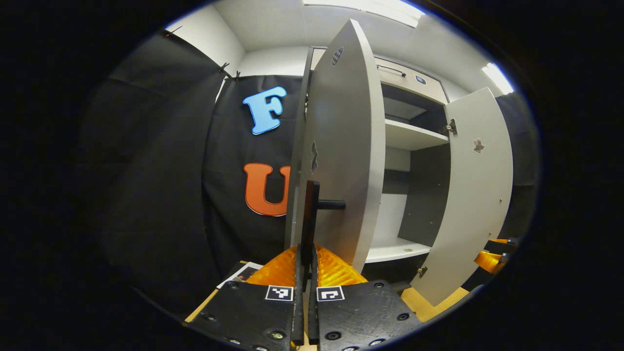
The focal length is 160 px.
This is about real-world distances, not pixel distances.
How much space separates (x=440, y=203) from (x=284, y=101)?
748 mm

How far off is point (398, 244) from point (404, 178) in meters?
0.269

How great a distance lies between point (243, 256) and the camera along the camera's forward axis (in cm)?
66.9

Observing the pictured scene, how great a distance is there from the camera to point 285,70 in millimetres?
671

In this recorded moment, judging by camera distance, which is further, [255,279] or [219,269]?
[219,269]

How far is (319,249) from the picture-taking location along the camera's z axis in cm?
12.8

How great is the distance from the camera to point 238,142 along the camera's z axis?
649mm

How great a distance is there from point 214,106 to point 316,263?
931 mm

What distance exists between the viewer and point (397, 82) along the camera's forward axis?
0.899ft

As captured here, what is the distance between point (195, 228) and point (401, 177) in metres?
0.995

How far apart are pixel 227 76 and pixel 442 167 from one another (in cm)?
112.3

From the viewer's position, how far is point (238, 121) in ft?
2.122

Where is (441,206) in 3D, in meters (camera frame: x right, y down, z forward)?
(0.347, 0.092, 0.298)

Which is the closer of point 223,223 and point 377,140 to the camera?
point 377,140

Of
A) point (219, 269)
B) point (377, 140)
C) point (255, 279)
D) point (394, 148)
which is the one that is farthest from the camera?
point (219, 269)

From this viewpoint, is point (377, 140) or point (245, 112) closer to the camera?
point (377, 140)

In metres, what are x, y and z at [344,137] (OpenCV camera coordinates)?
(0.034, -0.045, 0.149)

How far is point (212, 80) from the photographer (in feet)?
1.847

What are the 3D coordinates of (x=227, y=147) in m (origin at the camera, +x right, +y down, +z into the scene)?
(-0.404, -0.160, 0.653)

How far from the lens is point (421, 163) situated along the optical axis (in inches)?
16.94

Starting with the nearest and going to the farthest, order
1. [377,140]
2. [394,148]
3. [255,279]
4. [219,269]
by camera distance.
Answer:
[255,279] → [377,140] → [394,148] → [219,269]

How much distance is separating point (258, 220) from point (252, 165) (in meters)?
0.282

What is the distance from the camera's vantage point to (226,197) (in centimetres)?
66.0
